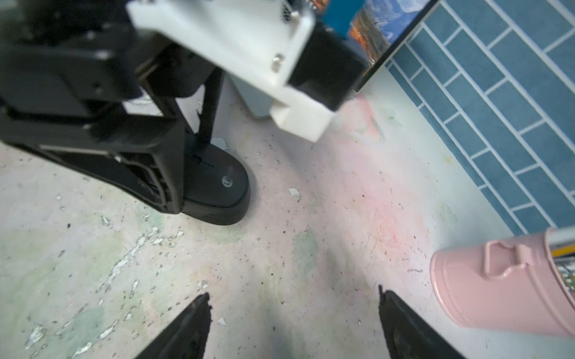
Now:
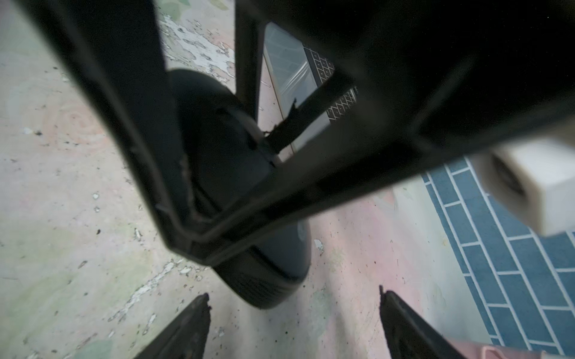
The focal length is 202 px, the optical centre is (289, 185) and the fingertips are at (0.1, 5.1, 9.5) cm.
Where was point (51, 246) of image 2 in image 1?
[30, 244]
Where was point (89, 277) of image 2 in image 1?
[70, 262]
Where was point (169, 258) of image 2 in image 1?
[139, 233]
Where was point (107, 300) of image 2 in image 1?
[90, 277]
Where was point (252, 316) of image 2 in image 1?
[233, 267]
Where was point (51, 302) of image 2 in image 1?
[42, 286]
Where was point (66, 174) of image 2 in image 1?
[27, 186]
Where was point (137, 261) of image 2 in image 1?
[111, 242]
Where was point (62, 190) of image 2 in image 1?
[27, 199]
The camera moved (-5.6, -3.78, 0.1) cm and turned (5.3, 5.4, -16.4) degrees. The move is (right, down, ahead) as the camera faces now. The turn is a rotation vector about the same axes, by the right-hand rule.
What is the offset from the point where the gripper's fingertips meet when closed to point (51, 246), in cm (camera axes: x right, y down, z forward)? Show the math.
Match in image 1: (30, 244)
Lens distortion: small
Corrected for the turn = (30, 244) rotated by (-5.3, -5.4, 16.4) degrees = (-43, 183)
Disparity in x = -43 − 51 = -94 px
Pixels from centre = -43 − 289 = -332 px
Depth = (focal length × move right − pixels from centre × move ahead) / disparity = (202 × (-5.6) − (-332) × 0.1) / (-94) = (-1131.2 − (-33.2)) / (-94) = -1098 / (-94) = 11.7 cm
Right of the camera ≈ -13.9 cm
Down from the camera ≈ 3.2 cm
Offset = (right, down, depth) − fingertips = (-13.9, 3.2, 11.7) − (0.1, 5.1, 9.5) = (-14.0, -1.9, 2.2) cm
Would the fingertips close on that exact spot? no
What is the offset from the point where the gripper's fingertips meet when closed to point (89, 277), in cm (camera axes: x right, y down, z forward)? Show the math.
Match in image 1: (70, 262)
Lens distortion: small
Corrected for the turn = (70, 262) rotated by (-5.3, -5.4, 16.4) degrees = (-2, 216)
Disparity in x = -2 − 89 = -91 px
Pixels from centre = -2 − 289 = -291 px
Depth = (focal length × move right − pixels from centre × move ahead) / disparity = (202 × (-5.6) − (-291) × 0.1) / (-91) = (-1131.2 − (-29.1)) / (-91) = -1102.1 / (-91) = 12.1 cm
Right of the camera ≈ -12.1 cm
Down from the camera ≈ 5.1 cm
Offset = (right, down, depth) − fingertips = (-12.1, 5.1, 12.1) − (0.1, 5.1, 9.5) = (-12.2, 0.0, 2.6) cm
Would the fingertips close on that exact spot? no
